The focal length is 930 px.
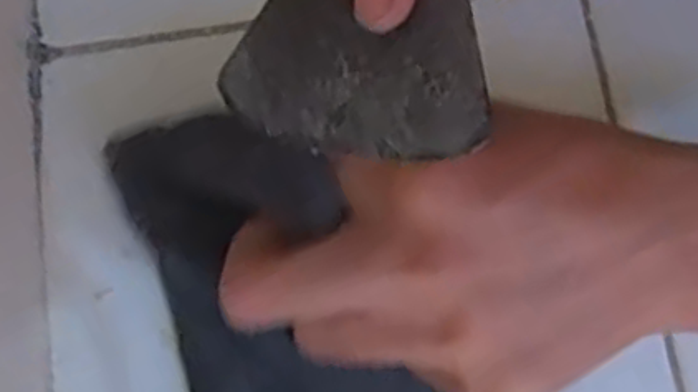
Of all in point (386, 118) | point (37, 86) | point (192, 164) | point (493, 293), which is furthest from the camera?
point (37, 86)

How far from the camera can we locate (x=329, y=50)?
185mm

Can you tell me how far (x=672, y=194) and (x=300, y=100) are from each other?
122 mm

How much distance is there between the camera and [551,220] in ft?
0.81

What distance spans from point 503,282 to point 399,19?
0.09 metres

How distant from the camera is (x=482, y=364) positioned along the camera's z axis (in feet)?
0.80

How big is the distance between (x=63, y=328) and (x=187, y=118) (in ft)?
0.26

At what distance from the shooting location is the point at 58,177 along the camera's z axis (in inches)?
12.31

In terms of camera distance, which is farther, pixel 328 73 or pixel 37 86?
pixel 37 86

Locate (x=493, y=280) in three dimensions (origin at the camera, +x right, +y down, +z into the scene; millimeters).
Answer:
(38, 22, 244)

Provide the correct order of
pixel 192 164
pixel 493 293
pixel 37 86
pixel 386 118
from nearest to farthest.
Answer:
1. pixel 386 118
2. pixel 493 293
3. pixel 192 164
4. pixel 37 86

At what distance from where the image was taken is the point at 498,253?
0.803 feet

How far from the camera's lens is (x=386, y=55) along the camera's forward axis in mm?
182

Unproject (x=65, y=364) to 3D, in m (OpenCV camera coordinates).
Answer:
(-0.089, 0.053, 0.292)

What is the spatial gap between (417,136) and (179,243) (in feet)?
0.40

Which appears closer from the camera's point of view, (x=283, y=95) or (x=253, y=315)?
(x=283, y=95)

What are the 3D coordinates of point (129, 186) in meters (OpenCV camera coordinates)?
(-0.066, -0.003, 0.284)

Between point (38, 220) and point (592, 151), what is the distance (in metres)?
0.18

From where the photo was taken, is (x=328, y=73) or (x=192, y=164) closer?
(x=328, y=73)

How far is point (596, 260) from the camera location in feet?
0.82

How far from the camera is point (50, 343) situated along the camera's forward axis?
29.3 centimetres

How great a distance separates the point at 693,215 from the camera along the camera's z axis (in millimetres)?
253

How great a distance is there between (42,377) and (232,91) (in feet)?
0.49
